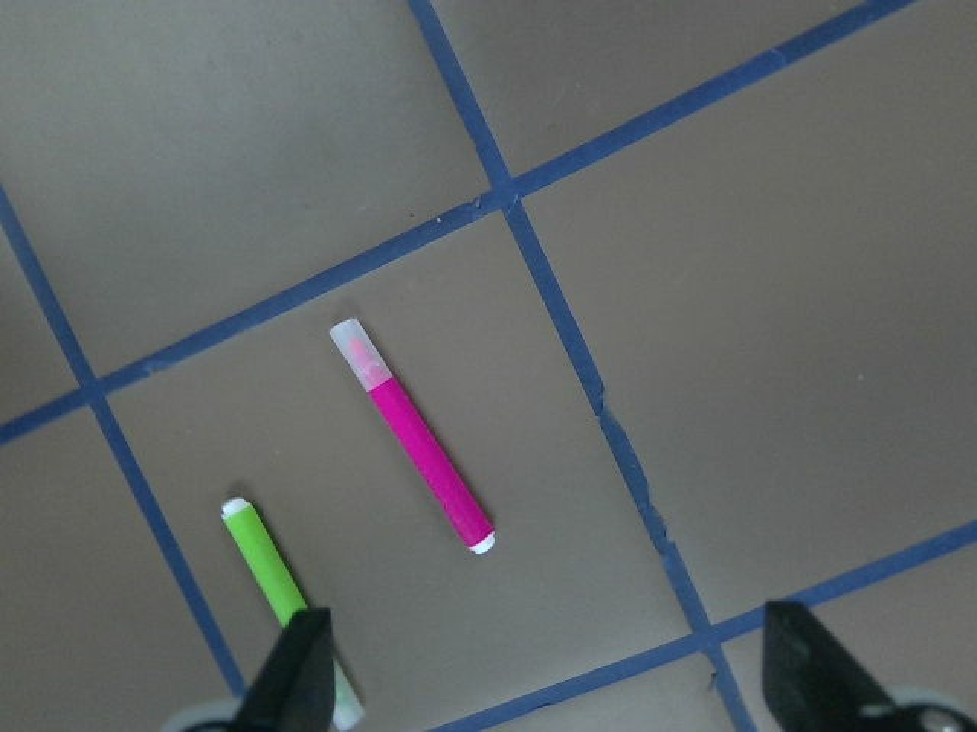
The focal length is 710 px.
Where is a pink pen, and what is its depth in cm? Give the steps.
Pixel: (385, 389)
Opposite edges: (341, 322), (488, 550)
Span in the image = √((488 - 341)² + (550 - 322)²) = 271 px
True span ≈ 13.4 cm
Distance from the camera = focal length · true span / span in the image = 710 · 13.4 / 271 = 35.1 cm
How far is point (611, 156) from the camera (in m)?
0.33
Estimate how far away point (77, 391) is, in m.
0.37
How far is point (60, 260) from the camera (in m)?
0.37
